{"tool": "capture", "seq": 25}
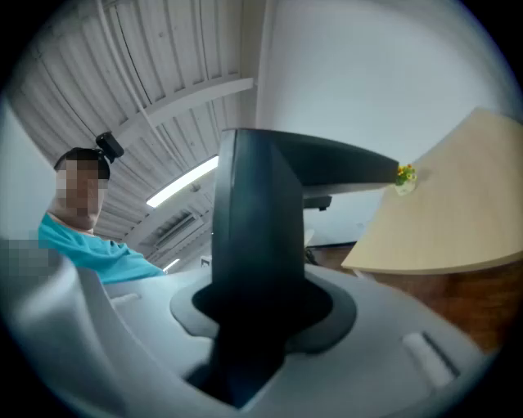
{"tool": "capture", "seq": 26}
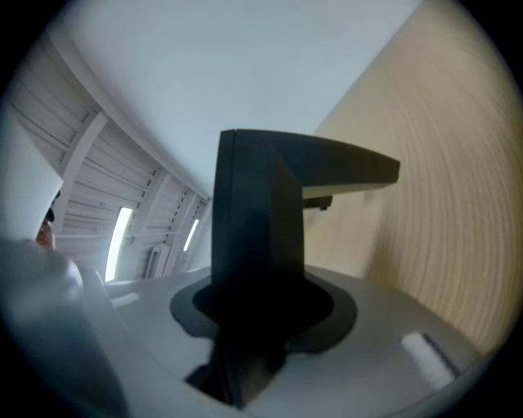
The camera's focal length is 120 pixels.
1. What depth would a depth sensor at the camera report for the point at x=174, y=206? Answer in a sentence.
Measured from the camera, the point at x=174, y=206 is 303 centimeters away.
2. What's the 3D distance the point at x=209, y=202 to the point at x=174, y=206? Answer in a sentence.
The real-world distance between the point at x=209, y=202 and the point at x=174, y=206 is approximately 146 centimeters.
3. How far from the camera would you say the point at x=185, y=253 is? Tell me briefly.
The point at x=185, y=253 sits 394 centimeters from the camera.
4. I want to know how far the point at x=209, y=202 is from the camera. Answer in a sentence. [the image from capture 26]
The range from the camera to the point at x=209, y=202 is 440 centimeters.
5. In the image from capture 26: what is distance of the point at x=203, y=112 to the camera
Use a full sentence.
The camera's distance to the point at x=203, y=112 comes out to 56 centimeters.
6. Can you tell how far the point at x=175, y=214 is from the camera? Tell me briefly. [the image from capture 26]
The camera depth at the point at x=175, y=214 is 320 centimeters.
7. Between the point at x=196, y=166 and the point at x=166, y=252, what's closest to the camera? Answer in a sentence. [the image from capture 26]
In the comparison between the point at x=196, y=166 and the point at x=166, y=252, the closer to the camera is the point at x=196, y=166.
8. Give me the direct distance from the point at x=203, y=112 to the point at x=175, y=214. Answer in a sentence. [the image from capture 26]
A string stretched from the point at x=203, y=112 to the point at x=175, y=214 would measure 355 centimeters.
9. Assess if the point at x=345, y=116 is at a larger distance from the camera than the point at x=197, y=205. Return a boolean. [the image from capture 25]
false
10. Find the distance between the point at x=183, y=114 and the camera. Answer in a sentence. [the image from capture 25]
The camera sees the point at x=183, y=114 at a depth of 112 centimeters.
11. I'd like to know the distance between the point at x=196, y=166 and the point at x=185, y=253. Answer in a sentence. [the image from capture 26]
The distance separating the point at x=196, y=166 and the point at x=185, y=253 is roughly 392 centimeters.
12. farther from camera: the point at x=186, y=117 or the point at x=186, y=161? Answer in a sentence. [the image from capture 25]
Measured from the camera, the farther of the point at x=186, y=117 and the point at x=186, y=161 is the point at x=186, y=161.
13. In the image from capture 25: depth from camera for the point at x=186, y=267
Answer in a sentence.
The point at x=186, y=267 appears at a camera distance of 388 centimeters.
